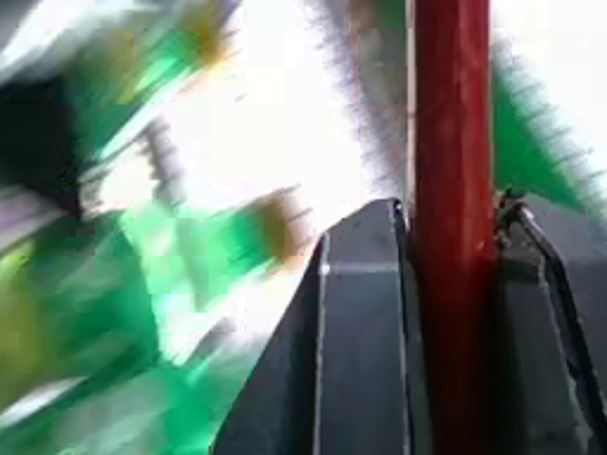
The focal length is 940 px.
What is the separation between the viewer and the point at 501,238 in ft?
0.284

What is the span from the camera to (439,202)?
3.12 inches

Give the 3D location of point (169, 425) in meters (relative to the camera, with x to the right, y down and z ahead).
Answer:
(-0.039, 0.058, 0.284)

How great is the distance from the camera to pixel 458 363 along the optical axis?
0.080 metres

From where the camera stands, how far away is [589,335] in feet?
0.232

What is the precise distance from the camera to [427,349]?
0.081m

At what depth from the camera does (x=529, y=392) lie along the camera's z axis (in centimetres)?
6.9

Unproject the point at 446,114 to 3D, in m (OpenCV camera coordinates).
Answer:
(0.012, -0.010, 0.079)

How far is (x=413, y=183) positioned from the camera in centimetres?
8.2

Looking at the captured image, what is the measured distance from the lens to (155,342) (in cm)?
29.6

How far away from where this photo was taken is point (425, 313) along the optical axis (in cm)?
8.1
